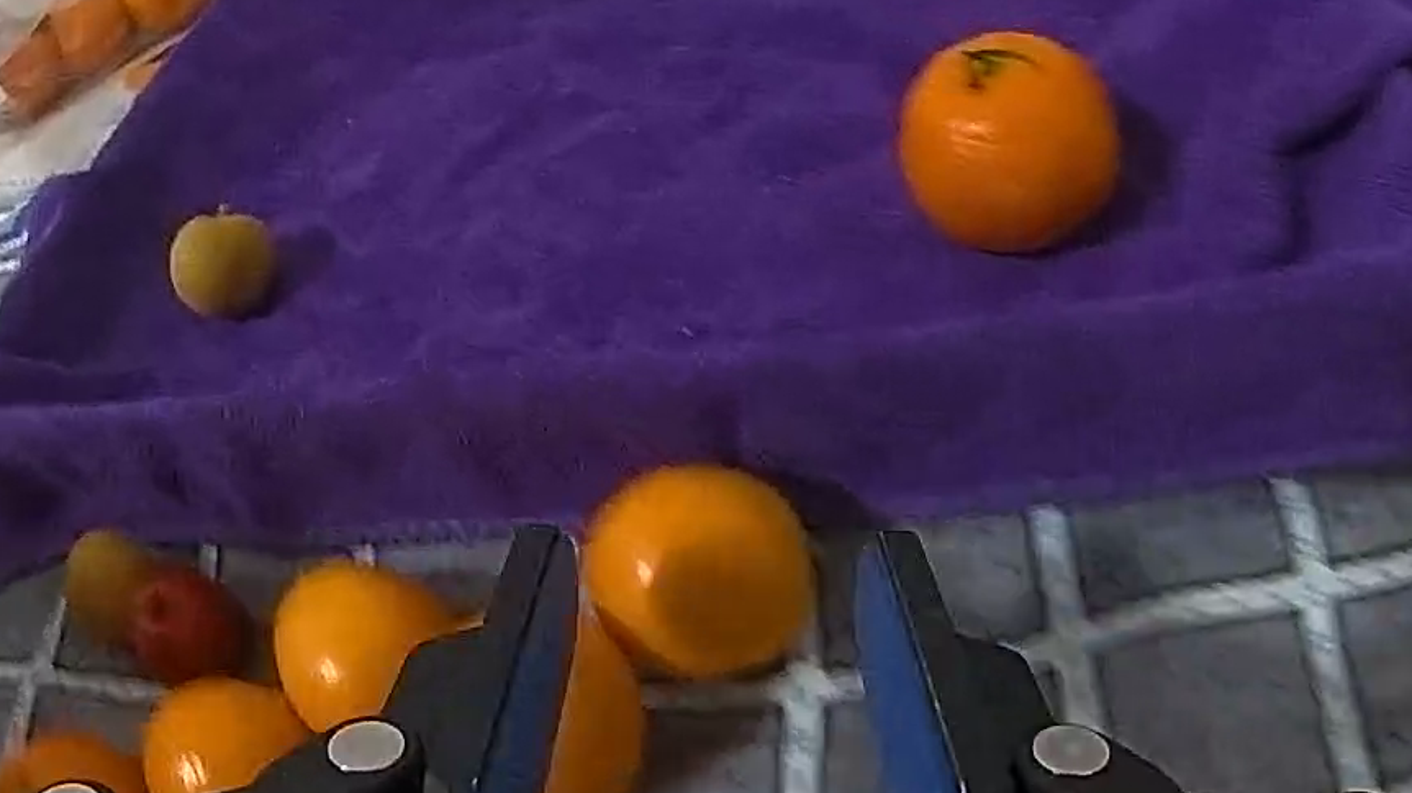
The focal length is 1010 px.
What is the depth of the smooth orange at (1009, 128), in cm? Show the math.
True size ≈ 4.1 cm
Endpoints: (1009, 33), (1009, 253)
Size in the image = 253 - 33 = 220 px
Distance = focal length · true size / size in the image = 1010 · 4.1 / 220 = 18.8 cm
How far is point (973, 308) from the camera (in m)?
0.185
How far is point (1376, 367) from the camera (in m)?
0.133
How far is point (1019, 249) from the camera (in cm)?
18.6
